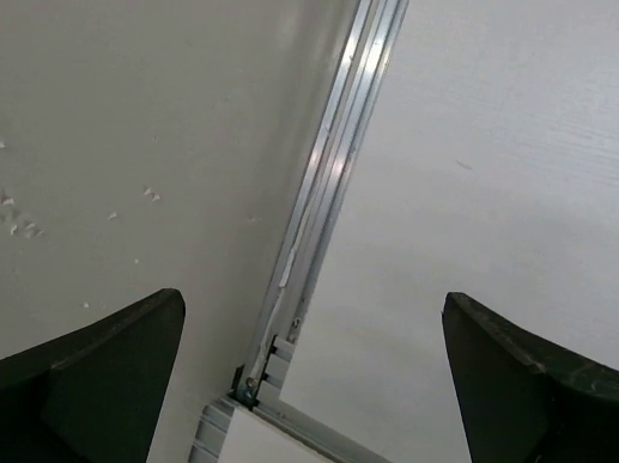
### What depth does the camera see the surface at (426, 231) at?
37.6 cm

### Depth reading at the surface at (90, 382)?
9.5 cm

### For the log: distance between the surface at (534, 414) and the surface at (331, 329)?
33.9 cm

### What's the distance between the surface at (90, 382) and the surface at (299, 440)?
37.0 cm

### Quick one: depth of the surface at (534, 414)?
7.9 cm

